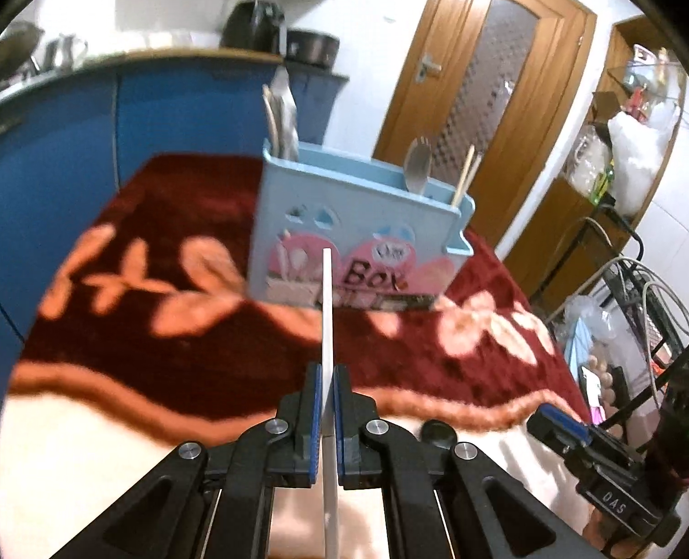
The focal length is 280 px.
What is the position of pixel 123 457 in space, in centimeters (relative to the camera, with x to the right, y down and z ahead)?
(-12.4, 9.9, 9.8)

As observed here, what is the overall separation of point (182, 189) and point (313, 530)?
0.38 meters

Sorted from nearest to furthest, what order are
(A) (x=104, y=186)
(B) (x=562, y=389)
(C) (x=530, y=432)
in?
(C) (x=530, y=432) < (B) (x=562, y=389) < (A) (x=104, y=186)

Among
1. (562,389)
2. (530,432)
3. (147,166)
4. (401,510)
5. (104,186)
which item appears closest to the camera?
(401,510)

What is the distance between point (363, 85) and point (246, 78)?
81.8 centimetres

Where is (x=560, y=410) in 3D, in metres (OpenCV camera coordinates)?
(0.184, 0.105, 0.166)

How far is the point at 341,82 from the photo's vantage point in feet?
4.10

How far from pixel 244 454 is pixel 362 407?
0.138ft

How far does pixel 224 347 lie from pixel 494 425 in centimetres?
21.8

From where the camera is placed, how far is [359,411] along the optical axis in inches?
3.34

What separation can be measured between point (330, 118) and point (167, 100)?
110.8 cm

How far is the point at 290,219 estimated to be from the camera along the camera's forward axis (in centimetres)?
17.8

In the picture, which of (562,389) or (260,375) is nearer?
(260,375)

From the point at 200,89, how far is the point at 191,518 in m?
0.81

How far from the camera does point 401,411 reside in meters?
0.18

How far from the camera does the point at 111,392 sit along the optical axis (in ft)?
0.40

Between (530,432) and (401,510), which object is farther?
(530,432)

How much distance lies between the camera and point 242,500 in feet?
0.14

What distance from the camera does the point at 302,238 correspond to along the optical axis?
18.8 centimetres

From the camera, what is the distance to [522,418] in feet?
0.64

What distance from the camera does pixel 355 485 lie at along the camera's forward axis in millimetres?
62

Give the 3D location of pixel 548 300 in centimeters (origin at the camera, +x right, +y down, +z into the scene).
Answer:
(50.6, 4.3, 56.2)
